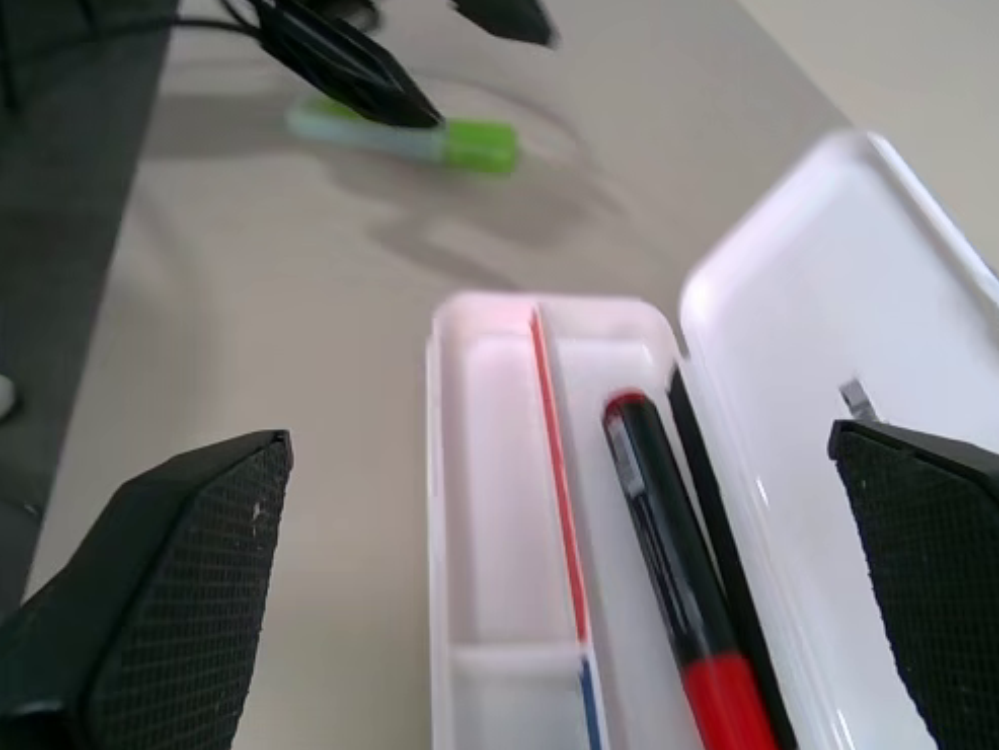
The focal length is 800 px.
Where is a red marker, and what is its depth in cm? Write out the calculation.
Position in the image: (720, 684)
Endpoints: (661, 609), (720, 588)
Span in the image = √((720 - 661)² + (609 - 588)²) = 63 px
Real span ≈ 1.7 cm
Distance = focal length × real span / span in the image = 800 × 1.7 / 63 = 21.6 cm
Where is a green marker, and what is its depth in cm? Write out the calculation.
Position in the image: (485, 146)
Endpoints: (286, 118), (517, 151)
Span in the image = √((517 - 286)² + (151 - 118)²) = 233 px
Real span ≈ 11.5 cm
Distance = focal length × real span / span in the image = 800 × 11.5 / 233 = 39.5 cm
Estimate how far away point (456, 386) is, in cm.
28.0
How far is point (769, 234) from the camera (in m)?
0.275
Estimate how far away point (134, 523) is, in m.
0.070
